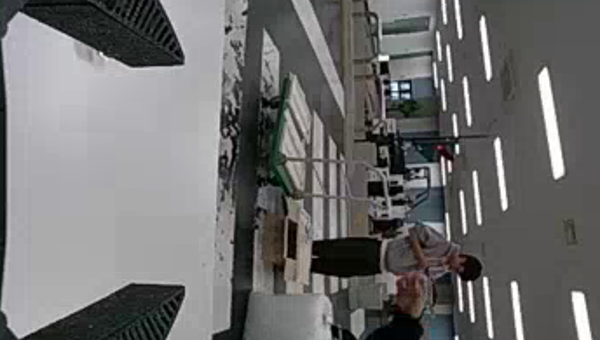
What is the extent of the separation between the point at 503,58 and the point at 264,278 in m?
5.375

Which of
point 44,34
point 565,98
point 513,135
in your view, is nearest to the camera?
point 44,34

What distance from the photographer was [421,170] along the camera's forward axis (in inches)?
424.68

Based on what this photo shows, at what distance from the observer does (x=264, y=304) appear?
7.998 ft

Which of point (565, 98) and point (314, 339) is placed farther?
point (565, 98)

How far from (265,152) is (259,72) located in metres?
0.633

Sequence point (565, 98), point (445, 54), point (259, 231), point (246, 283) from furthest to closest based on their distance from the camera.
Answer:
point (445, 54) > point (565, 98) > point (259, 231) > point (246, 283)

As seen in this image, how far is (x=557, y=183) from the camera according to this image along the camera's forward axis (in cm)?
405.4

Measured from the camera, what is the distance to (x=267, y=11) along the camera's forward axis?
130.17 inches

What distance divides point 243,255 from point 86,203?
2196 millimetres

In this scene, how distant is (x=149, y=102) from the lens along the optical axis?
49.9 cm

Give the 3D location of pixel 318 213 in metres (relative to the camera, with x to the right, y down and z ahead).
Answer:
(0.233, 0.540, 4.689)

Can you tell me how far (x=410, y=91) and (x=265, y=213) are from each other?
29.203ft

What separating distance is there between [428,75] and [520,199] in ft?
20.441

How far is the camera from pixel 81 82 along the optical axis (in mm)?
396

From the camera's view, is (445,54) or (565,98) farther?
(445,54)

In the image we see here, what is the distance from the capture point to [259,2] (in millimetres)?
3123

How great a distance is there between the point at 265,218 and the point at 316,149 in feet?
6.204

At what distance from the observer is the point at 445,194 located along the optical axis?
421.54 inches

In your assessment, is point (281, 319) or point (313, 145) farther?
point (313, 145)

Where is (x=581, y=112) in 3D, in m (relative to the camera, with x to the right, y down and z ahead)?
(2.664, -0.546, 3.401)

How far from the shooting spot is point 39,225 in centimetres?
34.2

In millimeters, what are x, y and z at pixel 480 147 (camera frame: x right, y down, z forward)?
(3840, -483, 7815)
